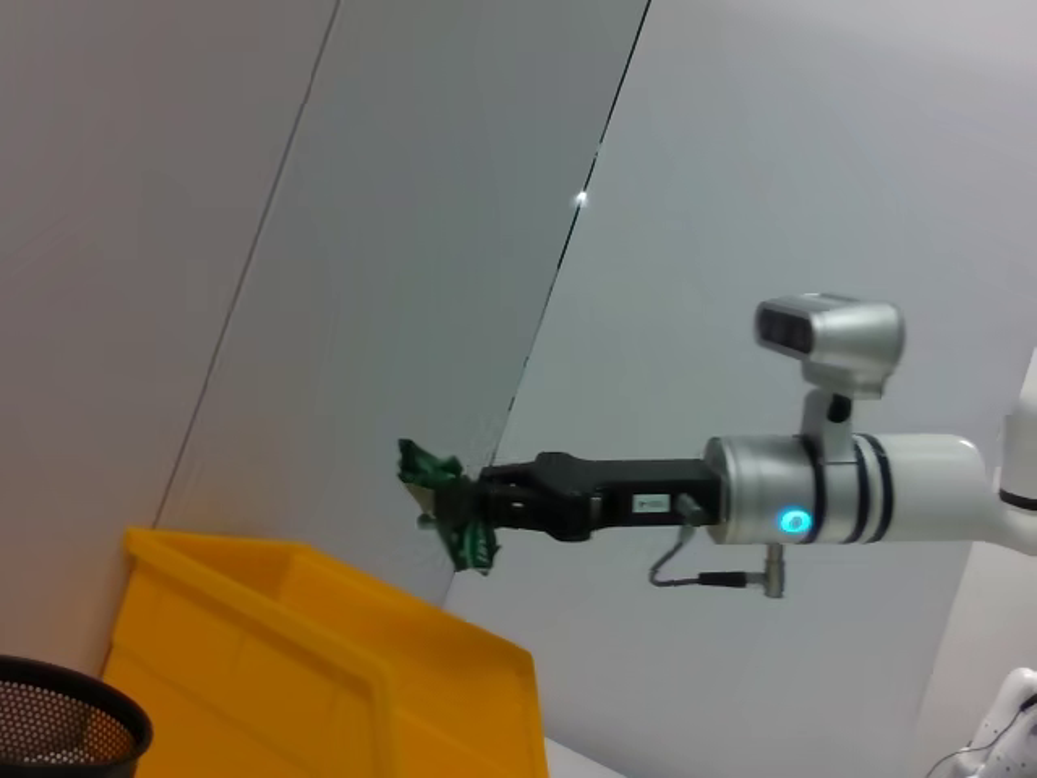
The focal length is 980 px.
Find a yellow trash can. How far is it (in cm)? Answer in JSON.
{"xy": [310, 650], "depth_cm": 45.4}
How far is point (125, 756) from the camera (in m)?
0.297
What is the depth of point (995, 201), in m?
0.798
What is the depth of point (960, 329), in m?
0.794
